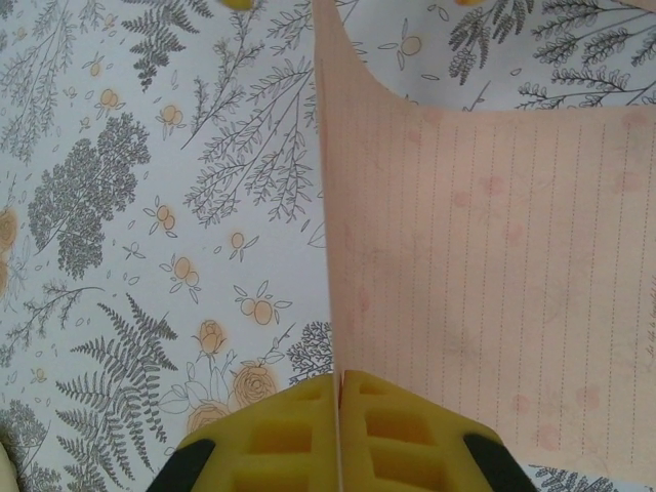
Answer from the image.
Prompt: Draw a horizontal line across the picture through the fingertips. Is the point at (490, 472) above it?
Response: No.

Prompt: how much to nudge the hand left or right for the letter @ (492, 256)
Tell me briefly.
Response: 6.7 cm to the right to line up with the letter @ (492, 256).

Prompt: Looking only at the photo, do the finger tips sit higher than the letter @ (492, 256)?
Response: No.

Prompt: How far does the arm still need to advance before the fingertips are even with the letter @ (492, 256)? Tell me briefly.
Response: 8.2 cm from the fingertips.

